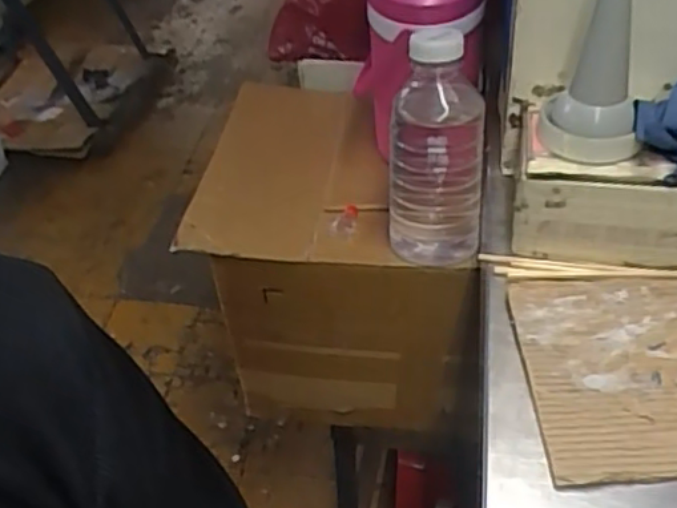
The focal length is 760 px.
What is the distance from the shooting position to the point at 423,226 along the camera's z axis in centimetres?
74.2

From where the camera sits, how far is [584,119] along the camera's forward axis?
612mm

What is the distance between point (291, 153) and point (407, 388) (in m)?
0.333

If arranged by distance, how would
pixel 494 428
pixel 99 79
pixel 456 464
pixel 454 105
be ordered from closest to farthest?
pixel 494 428 < pixel 454 105 < pixel 456 464 < pixel 99 79

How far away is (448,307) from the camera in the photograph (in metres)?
0.810

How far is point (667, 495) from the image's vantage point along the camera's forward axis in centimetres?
47.7

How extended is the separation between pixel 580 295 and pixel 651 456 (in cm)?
14.6

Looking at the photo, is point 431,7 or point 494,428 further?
point 431,7

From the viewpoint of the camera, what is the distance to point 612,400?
0.527 metres

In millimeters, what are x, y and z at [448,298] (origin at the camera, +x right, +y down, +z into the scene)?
(116, 47, 799)

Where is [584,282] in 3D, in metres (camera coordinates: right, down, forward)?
(0.196, 0.023, 0.610)

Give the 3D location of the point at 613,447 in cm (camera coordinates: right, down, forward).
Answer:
(17.9, 12.6, 49.7)

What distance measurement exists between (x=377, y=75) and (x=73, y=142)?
172.8cm

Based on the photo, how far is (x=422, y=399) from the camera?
92.7cm

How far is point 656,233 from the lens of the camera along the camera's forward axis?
605 millimetres

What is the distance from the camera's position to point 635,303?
59.1 cm

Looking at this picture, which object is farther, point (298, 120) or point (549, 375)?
point (298, 120)

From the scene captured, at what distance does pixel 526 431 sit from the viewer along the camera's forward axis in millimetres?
518

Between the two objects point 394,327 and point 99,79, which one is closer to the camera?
point 394,327

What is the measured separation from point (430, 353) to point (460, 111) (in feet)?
0.965

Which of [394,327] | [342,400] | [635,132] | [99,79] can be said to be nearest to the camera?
[635,132]

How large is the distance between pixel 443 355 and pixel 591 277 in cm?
28.3

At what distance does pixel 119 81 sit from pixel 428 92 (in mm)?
2192
